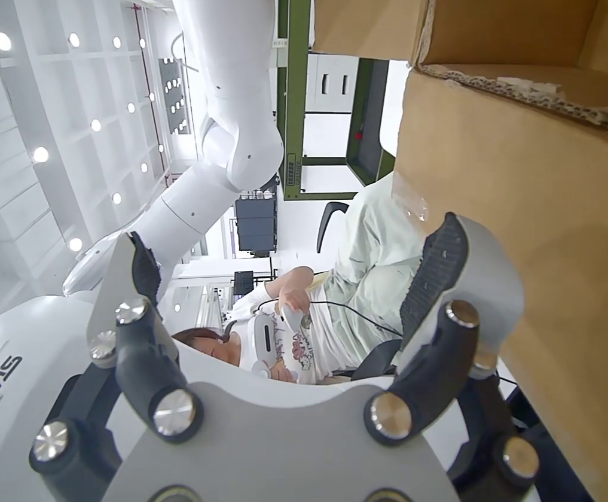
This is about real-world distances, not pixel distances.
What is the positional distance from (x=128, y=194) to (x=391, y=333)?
699.1 centimetres

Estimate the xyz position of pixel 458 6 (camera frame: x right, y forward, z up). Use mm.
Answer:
(111, 179, 174)

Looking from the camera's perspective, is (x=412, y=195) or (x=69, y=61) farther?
(x=69, y=61)

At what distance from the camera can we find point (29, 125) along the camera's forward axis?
396.5cm

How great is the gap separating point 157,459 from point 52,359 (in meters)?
0.247

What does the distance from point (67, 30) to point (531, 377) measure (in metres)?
6.962

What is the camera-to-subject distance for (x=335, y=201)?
3.276ft

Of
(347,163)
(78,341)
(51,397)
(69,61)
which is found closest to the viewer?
(51,397)

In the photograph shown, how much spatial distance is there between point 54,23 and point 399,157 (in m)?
6.657

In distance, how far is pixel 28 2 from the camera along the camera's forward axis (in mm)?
3380

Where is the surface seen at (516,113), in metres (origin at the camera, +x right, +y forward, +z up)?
(0.101, 0.126, 0.064)

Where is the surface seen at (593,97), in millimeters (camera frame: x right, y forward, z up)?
(129, 112, 67)

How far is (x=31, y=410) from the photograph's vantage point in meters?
0.192

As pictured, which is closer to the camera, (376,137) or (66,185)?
(376,137)

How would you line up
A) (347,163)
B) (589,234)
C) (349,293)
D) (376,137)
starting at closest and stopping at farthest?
(589,234), (349,293), (376,137), (347,163)

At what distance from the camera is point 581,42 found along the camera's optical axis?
201 millimetres

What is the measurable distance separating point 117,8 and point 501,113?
8168 millimetres

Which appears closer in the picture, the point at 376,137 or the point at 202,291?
the point at 376,137

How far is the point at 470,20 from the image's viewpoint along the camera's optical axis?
0.185 m

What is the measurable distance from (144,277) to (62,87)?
6455mm

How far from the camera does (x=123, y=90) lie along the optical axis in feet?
18.336

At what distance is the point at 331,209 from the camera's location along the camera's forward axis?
1004mm

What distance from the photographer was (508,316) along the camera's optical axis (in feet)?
0.262
